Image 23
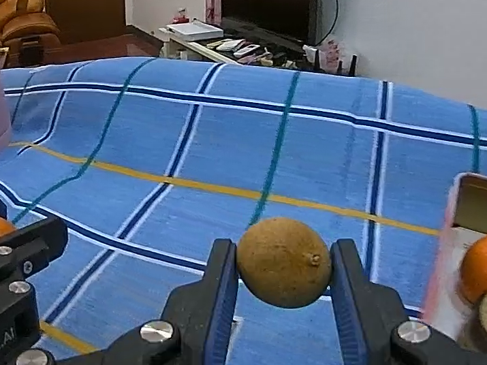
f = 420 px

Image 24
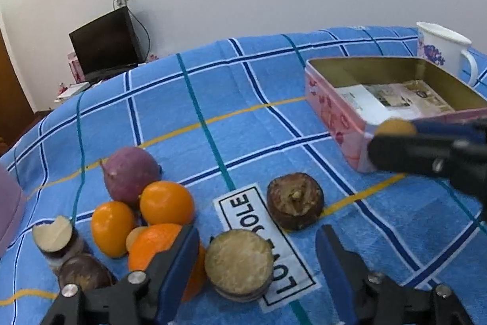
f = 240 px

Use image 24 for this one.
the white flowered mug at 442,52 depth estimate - 24.5 cm
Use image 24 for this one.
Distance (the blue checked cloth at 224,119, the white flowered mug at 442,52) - 32.8 cm
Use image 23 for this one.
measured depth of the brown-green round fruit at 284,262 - 10.8 cm
